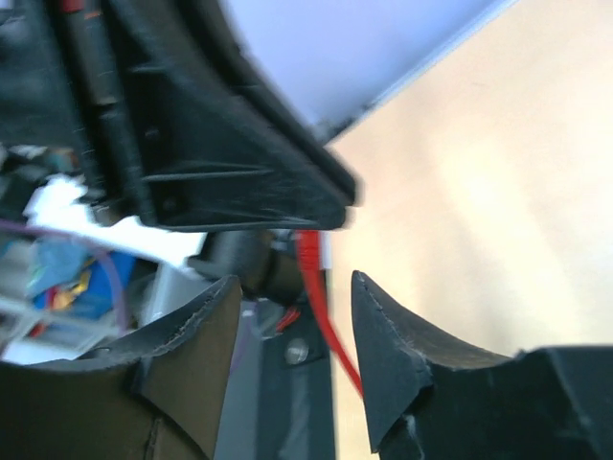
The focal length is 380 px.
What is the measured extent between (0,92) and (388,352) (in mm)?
166

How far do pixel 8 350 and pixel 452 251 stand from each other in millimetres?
1770

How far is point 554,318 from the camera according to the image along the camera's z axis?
0.258 meters

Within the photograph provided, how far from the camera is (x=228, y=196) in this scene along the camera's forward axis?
150 mm

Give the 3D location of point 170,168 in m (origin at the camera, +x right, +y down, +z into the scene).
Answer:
(-0.054, -0.025, 0.146)

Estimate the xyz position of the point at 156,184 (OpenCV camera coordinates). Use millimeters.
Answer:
(-59, -19, 148)

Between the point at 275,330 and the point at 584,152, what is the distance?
370mm

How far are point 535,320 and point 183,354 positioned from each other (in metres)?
0.268

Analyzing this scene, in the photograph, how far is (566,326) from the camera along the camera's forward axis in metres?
0.251

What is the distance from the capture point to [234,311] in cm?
13.2

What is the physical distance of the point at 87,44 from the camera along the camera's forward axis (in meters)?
0.124

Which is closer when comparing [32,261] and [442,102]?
[442,102]

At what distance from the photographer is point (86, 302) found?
1.425 meters

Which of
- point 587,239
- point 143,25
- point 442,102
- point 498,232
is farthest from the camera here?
point 442,102

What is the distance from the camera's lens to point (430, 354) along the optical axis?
7.2cm

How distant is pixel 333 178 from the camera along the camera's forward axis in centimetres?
14.2

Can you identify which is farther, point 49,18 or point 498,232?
point 498,232
